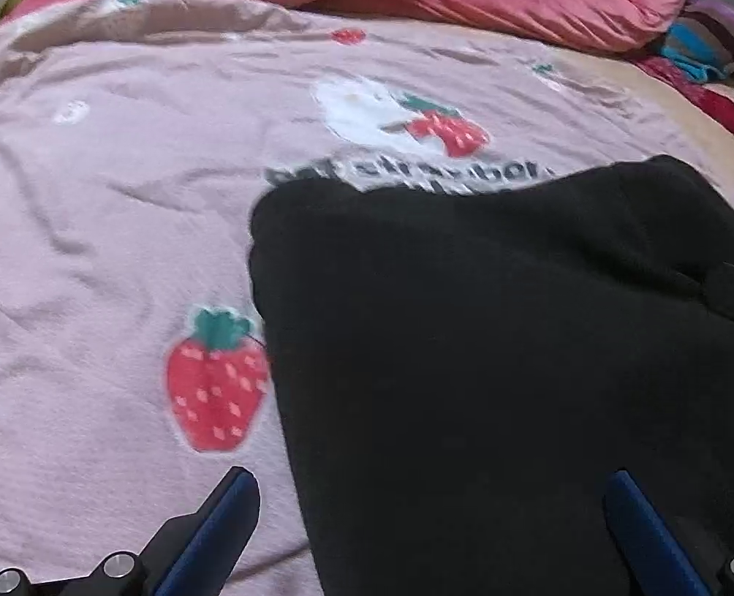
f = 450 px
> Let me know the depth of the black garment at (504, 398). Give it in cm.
About 13.0 cm
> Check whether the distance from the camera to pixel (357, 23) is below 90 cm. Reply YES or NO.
YES
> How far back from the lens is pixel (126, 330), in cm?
About 19.6 cm
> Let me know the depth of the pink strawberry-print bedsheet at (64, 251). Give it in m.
About 0.219 m
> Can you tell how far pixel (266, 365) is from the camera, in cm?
About 19.6 cm
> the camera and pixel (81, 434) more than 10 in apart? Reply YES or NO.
NO
